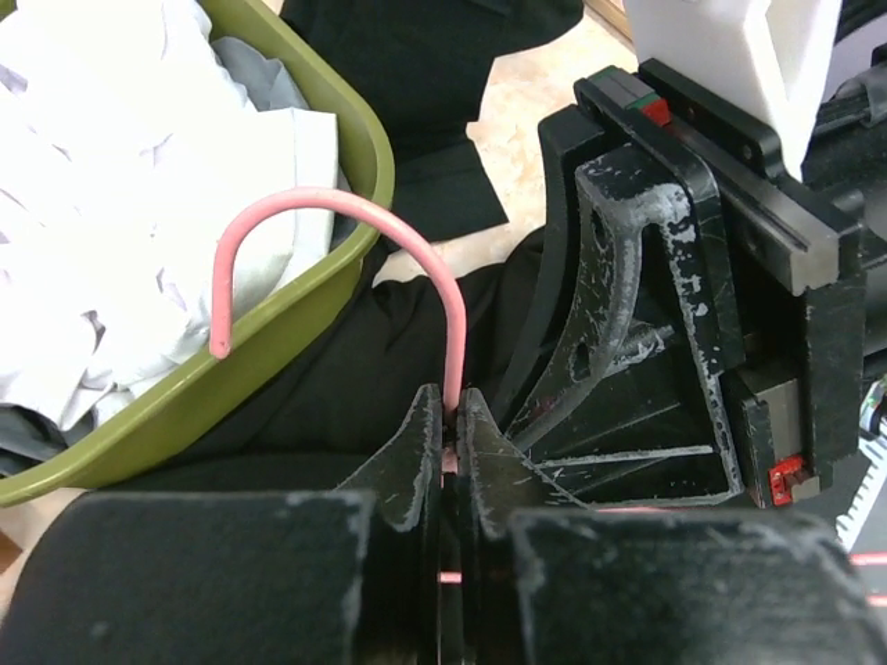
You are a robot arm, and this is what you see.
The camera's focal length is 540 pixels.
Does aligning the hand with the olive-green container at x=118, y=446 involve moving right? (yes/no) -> no
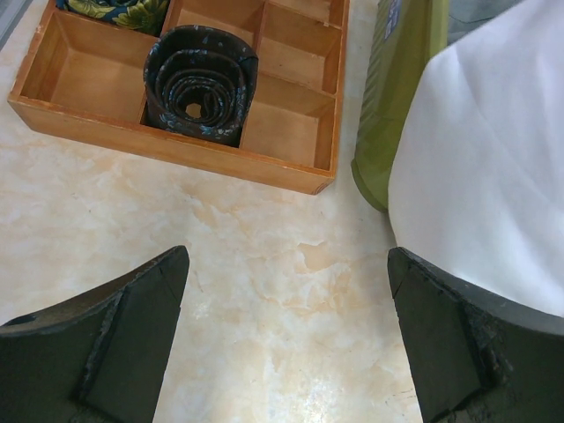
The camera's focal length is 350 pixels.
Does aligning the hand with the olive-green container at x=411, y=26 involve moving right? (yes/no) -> yes
